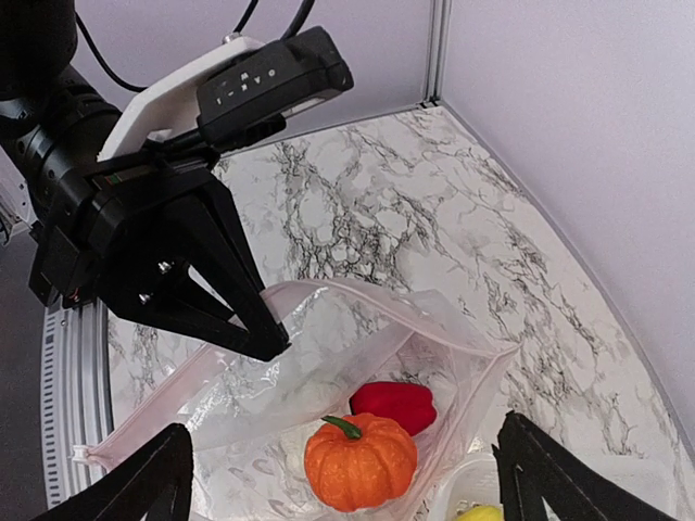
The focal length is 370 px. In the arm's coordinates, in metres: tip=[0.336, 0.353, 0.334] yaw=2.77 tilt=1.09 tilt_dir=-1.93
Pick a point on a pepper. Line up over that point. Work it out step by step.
Pepper: at (402, 402)
Where the gripper would land: (352, 484)
Offset right in the picture ≈ 0.050 m
Offset up in the picture ≈ 0.072 m
Picture right, in the arm's axes = (cos(yaw), sin(yaw)) = (cos(2.77), sin(2.77)) = (-0.932, 0.363)
Picture up, in the arm's axes = (-sin(yaw), cos(yaw)) = (-0.363, -0.932)
Move = offset right × picture right + offset up × picture up = 0.050 × (-0.932, 0.363) + 0.072 × (-0.363, -0.932) = (-0.073, -0.049) m
Target = tip + move = (0.336, 0.353) + (-0.073, -0.049) = (0.263, 0.304) m
Length of the move = √((-0.073)² + (-0.049)²) = 0.088 m
Lined up before the move (within 0.02 m)? 0.088 ≥ 0.02, so no
